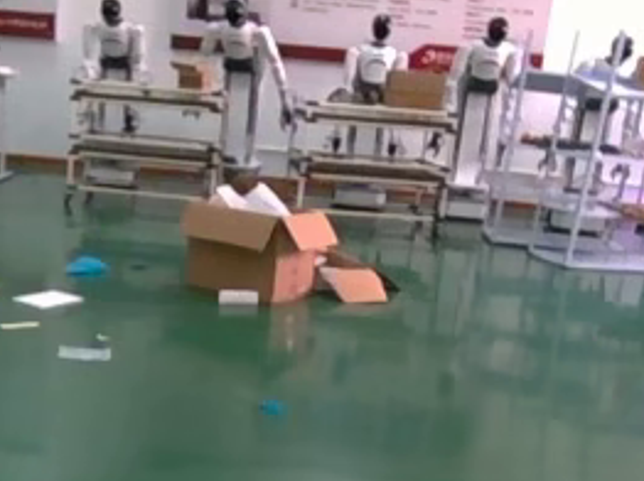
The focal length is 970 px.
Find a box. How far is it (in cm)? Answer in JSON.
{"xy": [237, 246], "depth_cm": 393.2}
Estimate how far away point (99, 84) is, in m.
4.688
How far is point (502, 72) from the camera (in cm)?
438.9
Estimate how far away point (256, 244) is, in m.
3.886
